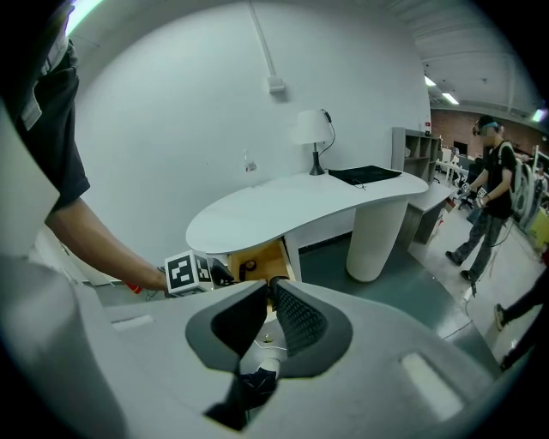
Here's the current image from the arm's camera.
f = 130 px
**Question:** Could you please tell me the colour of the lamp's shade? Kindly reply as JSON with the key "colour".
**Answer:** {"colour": "white"}

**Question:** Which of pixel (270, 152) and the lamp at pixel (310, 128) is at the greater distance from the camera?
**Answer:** pixel (270, 152)

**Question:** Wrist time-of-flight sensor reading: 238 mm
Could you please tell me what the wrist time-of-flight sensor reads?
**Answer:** 238 mm

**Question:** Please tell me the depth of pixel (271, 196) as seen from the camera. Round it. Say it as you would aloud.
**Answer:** sixty centimetres

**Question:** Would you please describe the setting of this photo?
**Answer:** An indoor lab or office space

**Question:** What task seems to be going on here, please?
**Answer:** Operating a gripper near a desk

